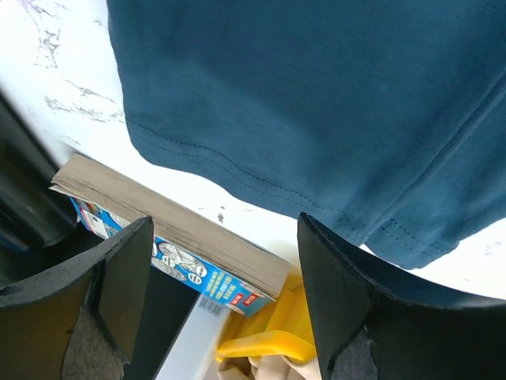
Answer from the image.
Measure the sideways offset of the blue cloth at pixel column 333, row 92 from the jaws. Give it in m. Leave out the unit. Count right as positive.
0.040
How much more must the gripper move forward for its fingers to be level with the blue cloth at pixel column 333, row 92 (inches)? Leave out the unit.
0.9
